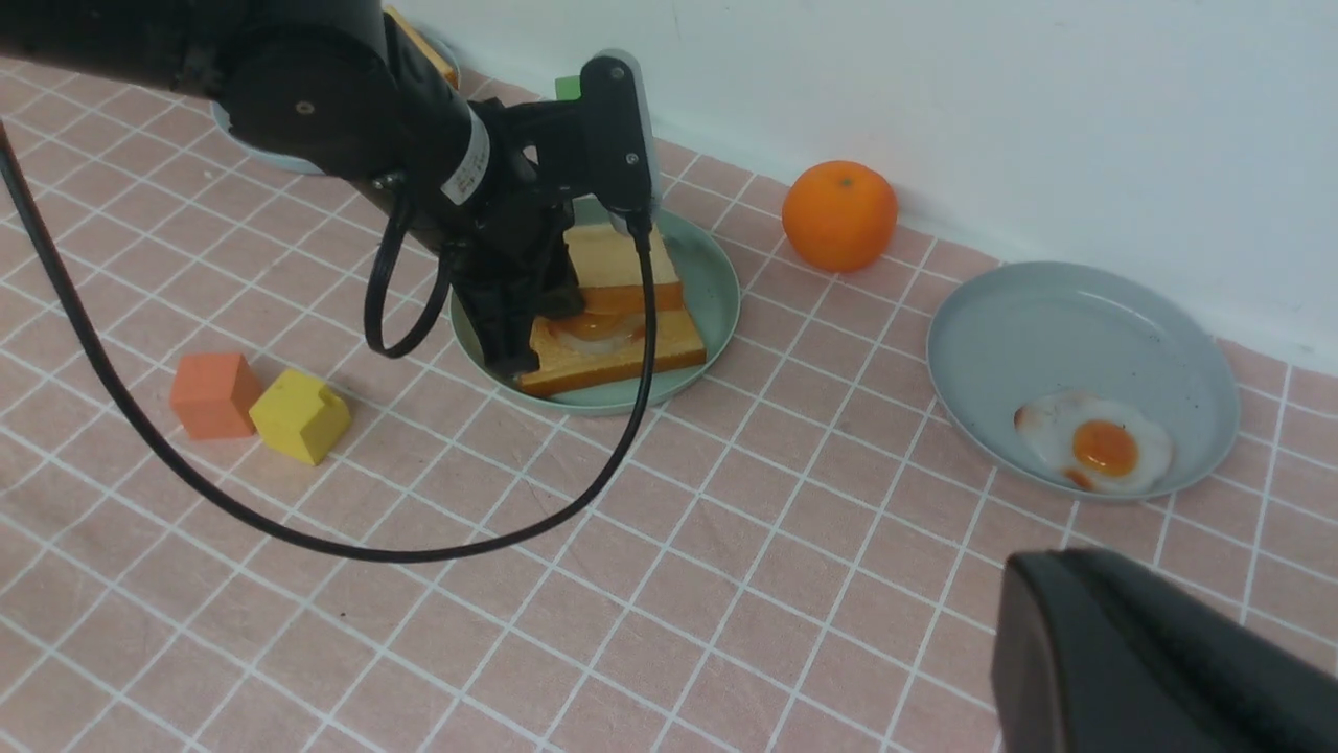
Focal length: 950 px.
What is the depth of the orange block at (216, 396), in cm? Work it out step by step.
True size ≈ 5.0 cm
Endpoints: (216, 354), (216, 438)
Size in pixels = 438 - 354 = 84 px
Depth = focal length · true size / size in pixels = 950 · 5.0 / 84 = 56.5 cm
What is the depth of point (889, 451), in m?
0.572
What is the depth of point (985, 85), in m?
0.604
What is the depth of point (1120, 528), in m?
0.542
